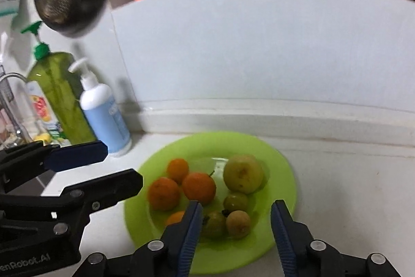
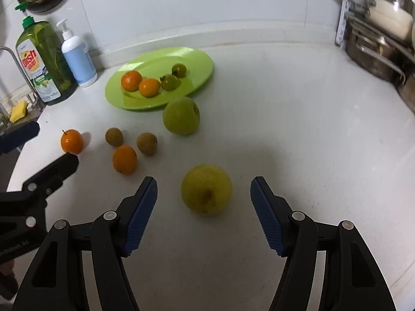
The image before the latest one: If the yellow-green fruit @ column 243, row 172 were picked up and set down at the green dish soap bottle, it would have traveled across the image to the left.
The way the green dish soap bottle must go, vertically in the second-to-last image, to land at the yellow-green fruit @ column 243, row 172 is down.
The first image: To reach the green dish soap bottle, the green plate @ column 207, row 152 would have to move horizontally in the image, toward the left.
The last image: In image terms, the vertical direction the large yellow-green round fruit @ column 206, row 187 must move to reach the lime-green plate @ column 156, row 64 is up.
